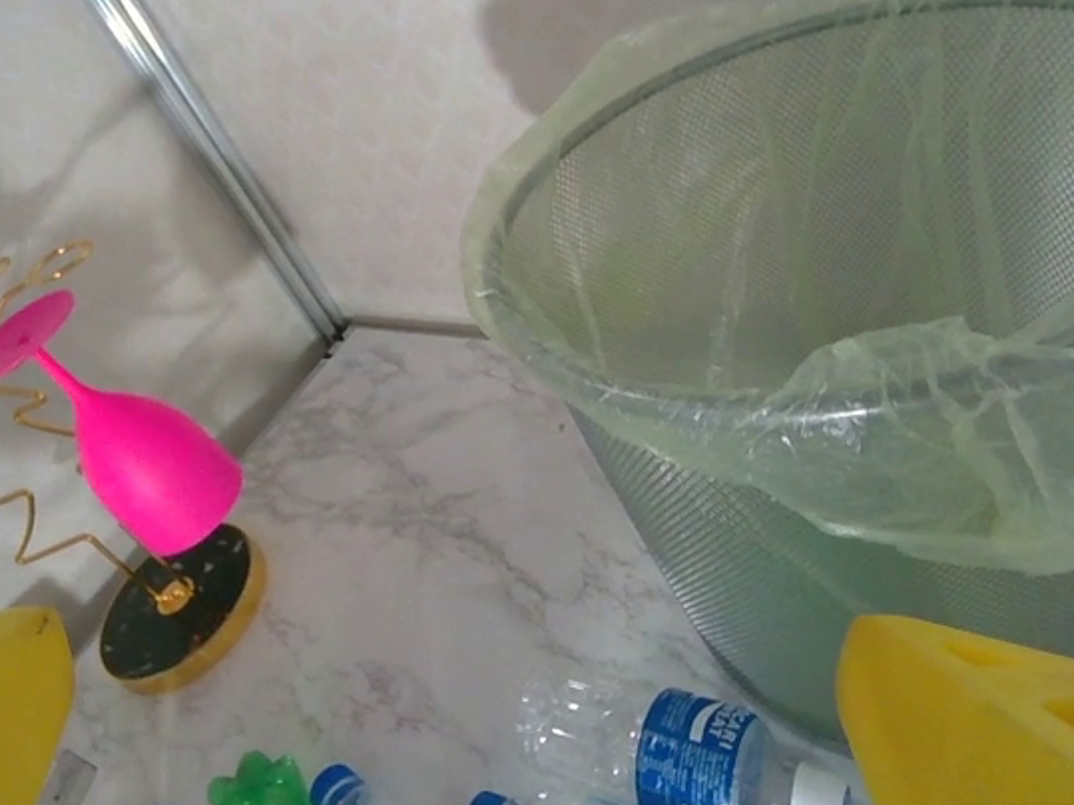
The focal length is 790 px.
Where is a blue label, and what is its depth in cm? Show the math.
Position in the image: (692, 734)
Opposite edges: (639, 745), (733, 773)
Size in the image = sqrt((733 - 639)^2 + (773 - 745)^2) = 98 px
Real size ≈ 4.4 cm
Depth = focal length * real size / size in the image = 790 * 4.4 / 98 = 35.5 cm
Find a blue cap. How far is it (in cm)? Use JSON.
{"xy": [337, 782], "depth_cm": 46.6}
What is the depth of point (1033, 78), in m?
0.320
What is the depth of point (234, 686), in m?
0.597
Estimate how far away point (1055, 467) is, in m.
0.195
